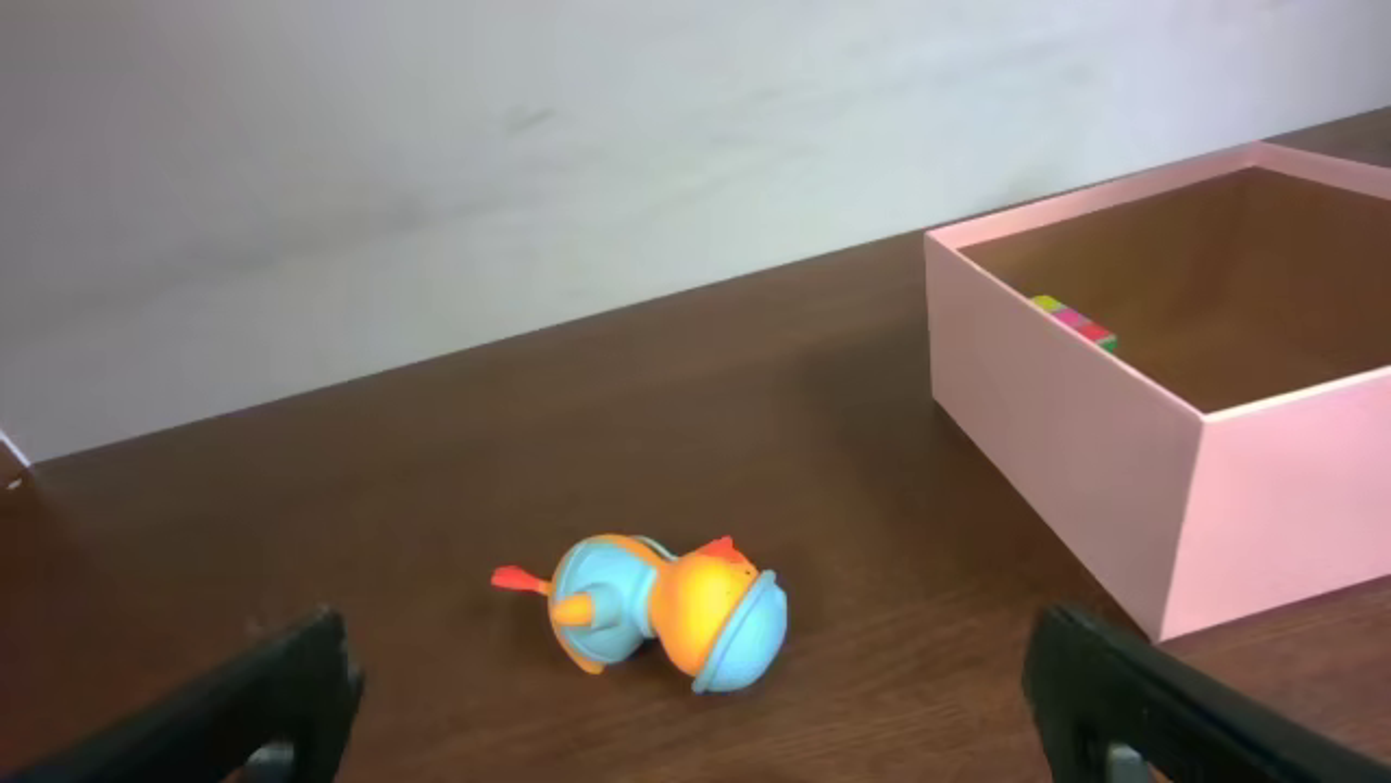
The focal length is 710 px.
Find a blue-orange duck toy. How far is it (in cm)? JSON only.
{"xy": [635, 594], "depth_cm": 27.6}
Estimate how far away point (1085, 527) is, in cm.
28.1
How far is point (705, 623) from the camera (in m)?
0.261
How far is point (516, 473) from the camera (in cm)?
44.5
